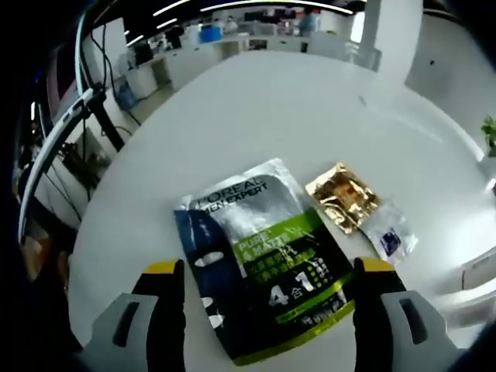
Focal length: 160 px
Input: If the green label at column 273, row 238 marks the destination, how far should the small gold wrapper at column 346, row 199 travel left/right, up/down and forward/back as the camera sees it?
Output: 7.3 cm to the left, then 2.9 cm down, then 1.8 cm back
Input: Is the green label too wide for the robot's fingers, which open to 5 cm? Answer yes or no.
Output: no
